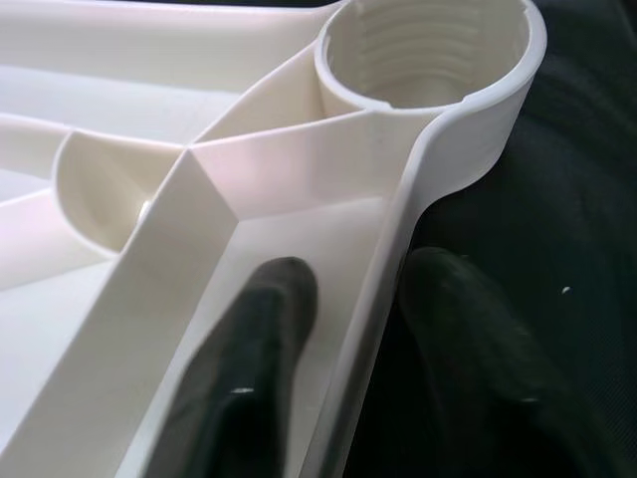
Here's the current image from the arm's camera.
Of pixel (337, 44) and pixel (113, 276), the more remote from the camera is pixel (337, 44).
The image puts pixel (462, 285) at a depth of 0.075 meters.
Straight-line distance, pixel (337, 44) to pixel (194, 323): 0.095 meters.
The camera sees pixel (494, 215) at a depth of 0.120 meters.
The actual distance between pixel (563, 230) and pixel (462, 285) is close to 0.057 meters.
